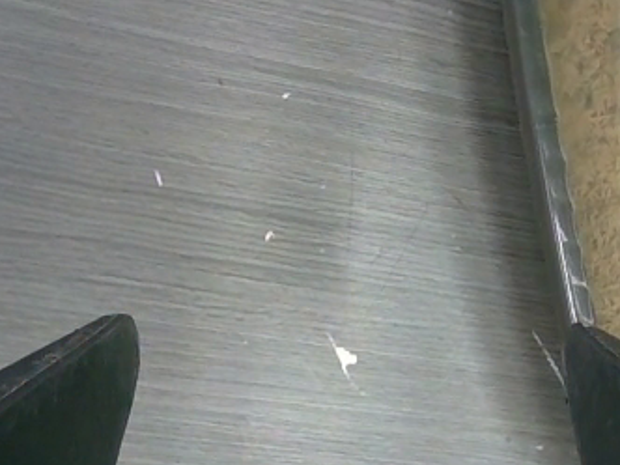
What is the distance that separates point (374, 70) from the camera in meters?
0.345

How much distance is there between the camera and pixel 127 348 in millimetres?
144

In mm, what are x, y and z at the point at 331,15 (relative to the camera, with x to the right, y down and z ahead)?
(10, -100, 342)

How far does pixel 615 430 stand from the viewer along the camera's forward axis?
11.5 cm

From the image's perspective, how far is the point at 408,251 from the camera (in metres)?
0.353

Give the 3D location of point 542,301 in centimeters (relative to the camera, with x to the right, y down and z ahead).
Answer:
(11.8, 3.5, 36.1)

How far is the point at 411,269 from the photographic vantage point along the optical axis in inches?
13.92

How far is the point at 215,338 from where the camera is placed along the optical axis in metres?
0.346

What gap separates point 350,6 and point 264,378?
0.180m

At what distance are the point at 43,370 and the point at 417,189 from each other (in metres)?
0.261

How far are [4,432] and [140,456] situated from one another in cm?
26.8

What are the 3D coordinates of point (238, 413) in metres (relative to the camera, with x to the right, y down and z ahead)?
(-0.034, 0.087, 0.350)

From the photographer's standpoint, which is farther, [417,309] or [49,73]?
[417,309]

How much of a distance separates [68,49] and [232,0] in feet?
0.249

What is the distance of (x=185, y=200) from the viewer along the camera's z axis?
0.341 m

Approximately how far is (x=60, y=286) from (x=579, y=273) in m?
0.228

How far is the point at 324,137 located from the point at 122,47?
99mm

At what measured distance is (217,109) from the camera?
13.37 inches

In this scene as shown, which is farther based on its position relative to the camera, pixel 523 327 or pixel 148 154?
pixel 523 327

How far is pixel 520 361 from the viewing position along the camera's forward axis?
1.188 ft
